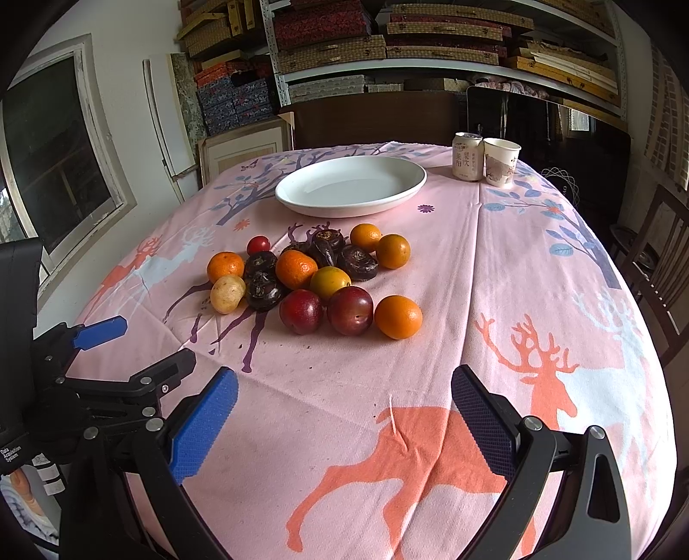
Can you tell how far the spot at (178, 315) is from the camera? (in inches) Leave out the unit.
11

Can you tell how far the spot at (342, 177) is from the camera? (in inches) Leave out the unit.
19

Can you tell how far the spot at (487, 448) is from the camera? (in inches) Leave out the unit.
3

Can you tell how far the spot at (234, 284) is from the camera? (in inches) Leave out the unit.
10

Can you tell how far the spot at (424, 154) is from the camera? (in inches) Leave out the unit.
22

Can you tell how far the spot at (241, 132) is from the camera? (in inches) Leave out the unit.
47

